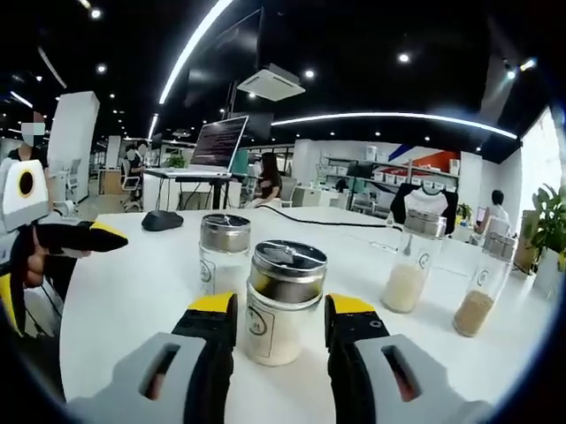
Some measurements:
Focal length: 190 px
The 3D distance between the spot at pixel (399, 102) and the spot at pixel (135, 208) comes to five hundred sixty-seven centimetres.
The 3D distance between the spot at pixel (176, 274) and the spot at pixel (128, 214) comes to thirty-three centimetres.
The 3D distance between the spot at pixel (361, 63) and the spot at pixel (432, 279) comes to three hundred twenty-one centimetres.
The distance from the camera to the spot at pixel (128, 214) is thirty-eight centimetres.
